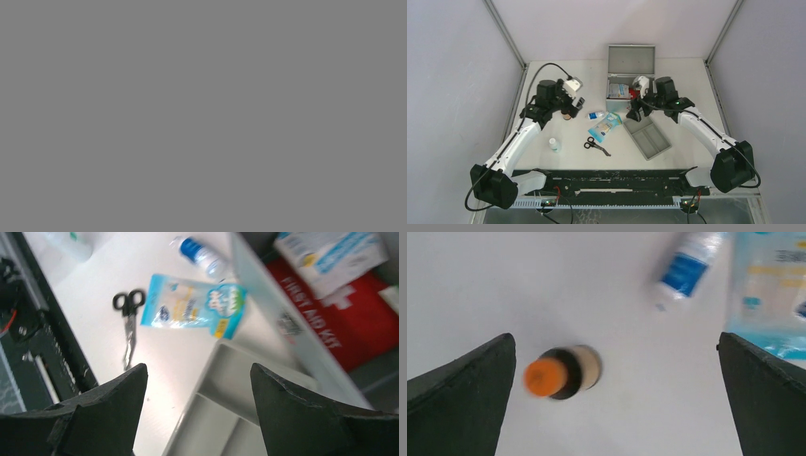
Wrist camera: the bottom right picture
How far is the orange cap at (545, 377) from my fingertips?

Approximately 13.0 cm.

